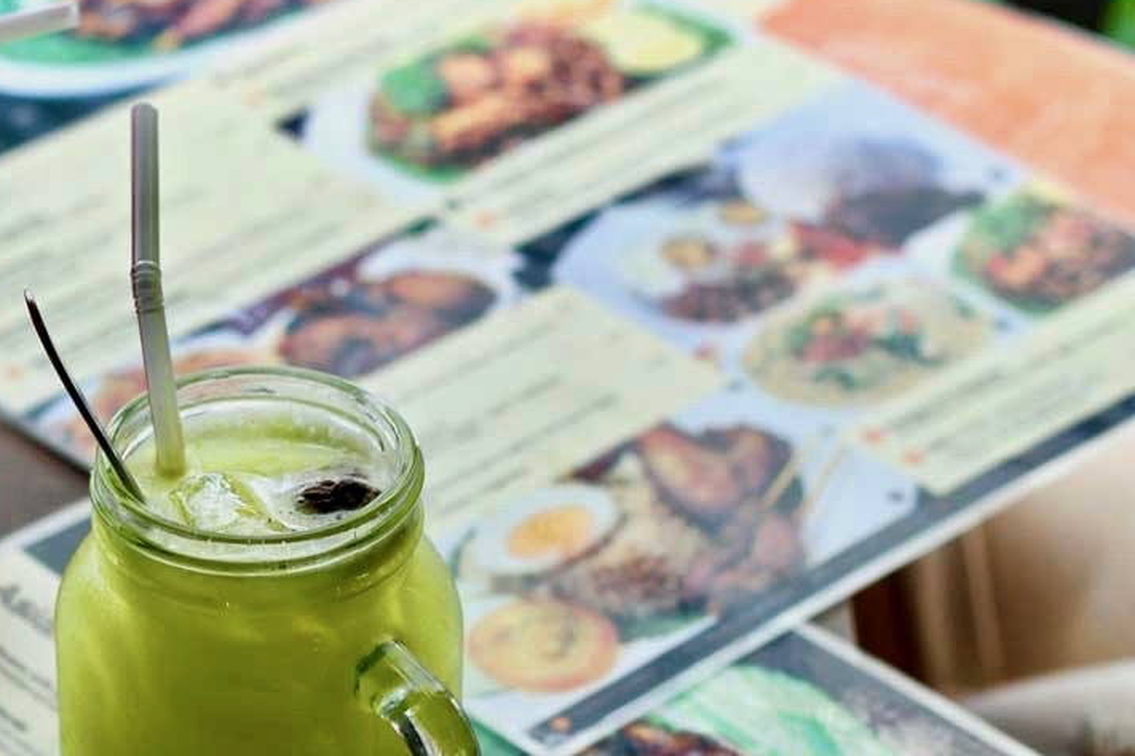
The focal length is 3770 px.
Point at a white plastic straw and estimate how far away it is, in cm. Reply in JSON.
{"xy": [150, 292], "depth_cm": 73.0}
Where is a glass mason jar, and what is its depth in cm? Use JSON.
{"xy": [270, 736], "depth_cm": 73.7}
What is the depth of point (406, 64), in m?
1.08
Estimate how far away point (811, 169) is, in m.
1.02
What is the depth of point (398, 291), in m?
0.99
